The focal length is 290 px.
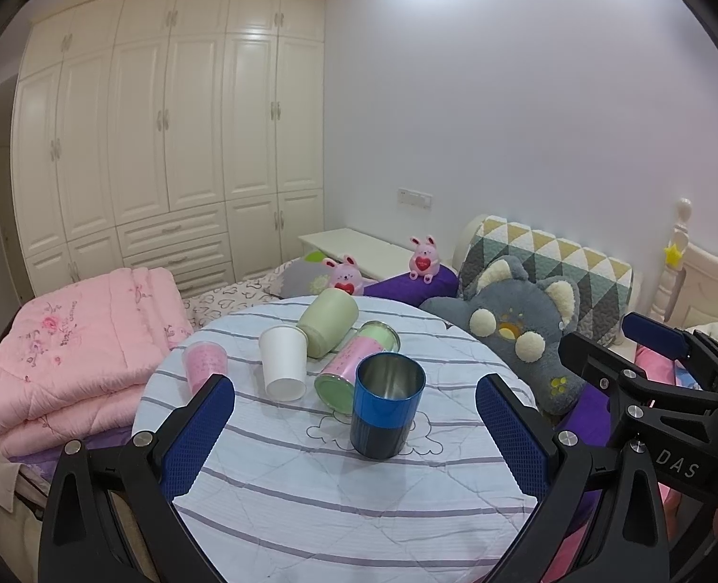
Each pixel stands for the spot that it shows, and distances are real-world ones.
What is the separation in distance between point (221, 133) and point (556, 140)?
1.90 metres

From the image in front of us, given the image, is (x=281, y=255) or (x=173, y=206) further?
(x=281, y=255)

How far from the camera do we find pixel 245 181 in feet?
5.98

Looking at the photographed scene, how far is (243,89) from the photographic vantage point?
152.5cm

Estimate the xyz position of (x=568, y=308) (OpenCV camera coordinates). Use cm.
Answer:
(64.2, 5.1, 72.6)

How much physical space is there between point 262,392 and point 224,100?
195.2 centimetres

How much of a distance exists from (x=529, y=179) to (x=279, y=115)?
1.69 meters

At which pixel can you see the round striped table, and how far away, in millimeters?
[341,506], 228 millimeters

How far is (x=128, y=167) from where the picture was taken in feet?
4.15

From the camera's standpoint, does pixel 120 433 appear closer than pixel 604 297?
Yes

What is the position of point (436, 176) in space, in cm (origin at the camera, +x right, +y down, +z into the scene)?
(39.6, -58.7, 137.3)

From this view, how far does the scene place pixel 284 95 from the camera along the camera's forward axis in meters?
1.72

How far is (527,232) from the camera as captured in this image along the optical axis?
973 millimetres

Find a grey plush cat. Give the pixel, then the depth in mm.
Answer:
[530, 326], 770 mm

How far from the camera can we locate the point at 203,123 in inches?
57.99

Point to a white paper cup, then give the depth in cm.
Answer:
[284, 363], 35.4 cm

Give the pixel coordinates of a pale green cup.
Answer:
(329, 323)

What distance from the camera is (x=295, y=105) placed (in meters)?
1.80

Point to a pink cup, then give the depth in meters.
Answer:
[204, 365], 0.333 meters

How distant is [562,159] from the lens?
0.84 m

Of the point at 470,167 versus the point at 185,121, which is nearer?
the point at 470,167

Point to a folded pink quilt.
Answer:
[75, 350]

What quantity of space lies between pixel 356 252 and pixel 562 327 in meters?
1.14
